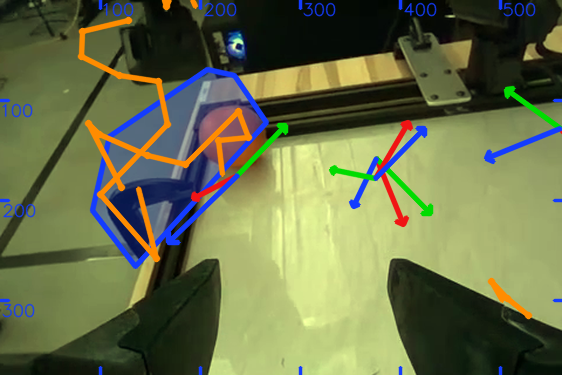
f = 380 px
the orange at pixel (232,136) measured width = 7.8 cm
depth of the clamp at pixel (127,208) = 42.0 cm
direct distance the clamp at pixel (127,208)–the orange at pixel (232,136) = 14.1 cm
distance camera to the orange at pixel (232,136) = 42.4 cm
